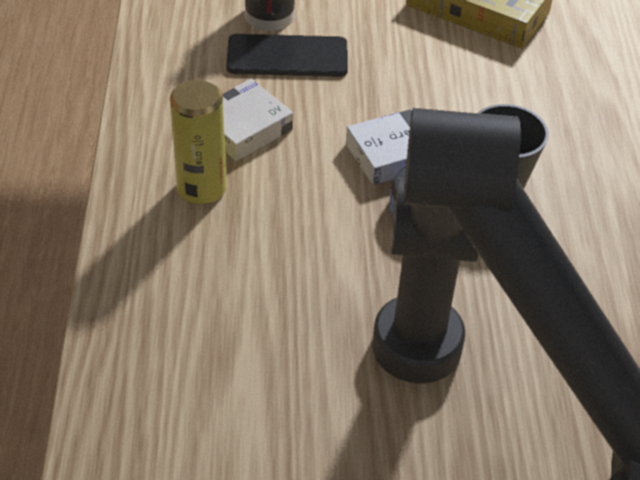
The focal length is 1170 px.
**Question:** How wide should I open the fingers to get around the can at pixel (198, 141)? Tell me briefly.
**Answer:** The can at pixel (198, 141): about 0.05 metres.

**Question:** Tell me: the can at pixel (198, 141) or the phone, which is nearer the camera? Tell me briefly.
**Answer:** The can, it seems.

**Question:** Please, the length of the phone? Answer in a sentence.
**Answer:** I'd say 0.14 metres.

